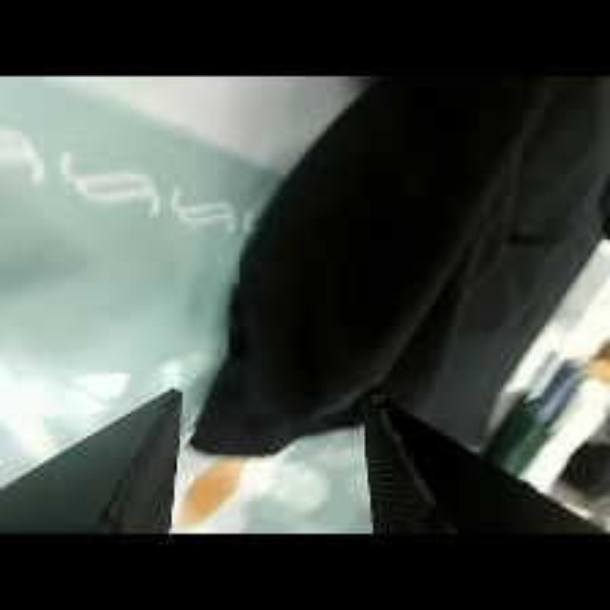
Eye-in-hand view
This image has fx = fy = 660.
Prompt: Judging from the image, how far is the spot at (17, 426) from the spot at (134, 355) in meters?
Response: roughly 0.040m

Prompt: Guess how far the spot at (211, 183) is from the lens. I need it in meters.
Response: roughly 0.193m

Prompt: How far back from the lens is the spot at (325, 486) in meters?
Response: roughly 0.400m

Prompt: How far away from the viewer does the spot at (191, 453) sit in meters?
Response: roughly 0.259m

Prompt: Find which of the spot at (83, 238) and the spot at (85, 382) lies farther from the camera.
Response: the spot at (85, 382)

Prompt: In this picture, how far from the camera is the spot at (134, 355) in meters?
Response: roughly 0.204m

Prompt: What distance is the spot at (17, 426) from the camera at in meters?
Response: roughly 0.180m

